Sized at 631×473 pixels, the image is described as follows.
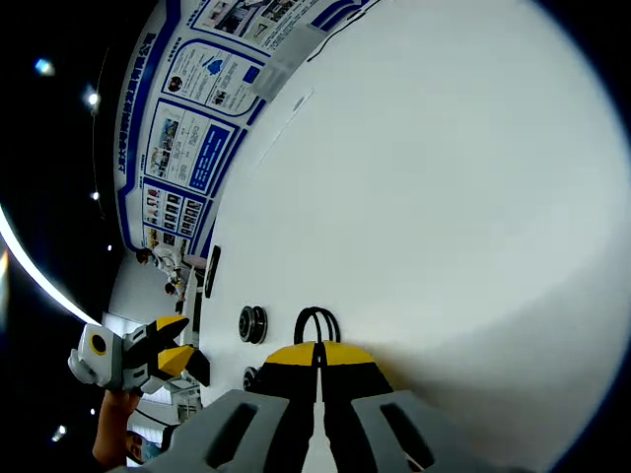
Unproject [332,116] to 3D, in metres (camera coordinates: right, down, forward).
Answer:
(0.016, -0.157, 0.223)

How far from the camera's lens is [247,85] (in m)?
1.531

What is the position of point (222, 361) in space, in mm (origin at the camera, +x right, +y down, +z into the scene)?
(-182, 220, 316)

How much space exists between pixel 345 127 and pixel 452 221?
156 mm

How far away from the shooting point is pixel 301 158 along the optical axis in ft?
0.844

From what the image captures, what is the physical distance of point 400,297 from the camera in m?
0.098

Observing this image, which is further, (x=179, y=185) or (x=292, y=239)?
(x=179, y=185)

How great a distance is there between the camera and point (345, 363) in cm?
7.9

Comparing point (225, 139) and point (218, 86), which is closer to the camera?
point (218, 86)

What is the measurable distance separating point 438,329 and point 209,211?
3317mm

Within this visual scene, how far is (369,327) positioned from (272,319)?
12.1 centimetres

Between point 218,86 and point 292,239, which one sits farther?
point 218,86

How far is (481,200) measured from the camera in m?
0.074

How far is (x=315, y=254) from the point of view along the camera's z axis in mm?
168

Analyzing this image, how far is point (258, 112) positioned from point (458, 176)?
7.622 feet

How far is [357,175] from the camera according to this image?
6.07 inches

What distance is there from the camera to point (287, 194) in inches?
10.15

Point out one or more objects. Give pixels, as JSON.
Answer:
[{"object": "rings", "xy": [315, 323]}]
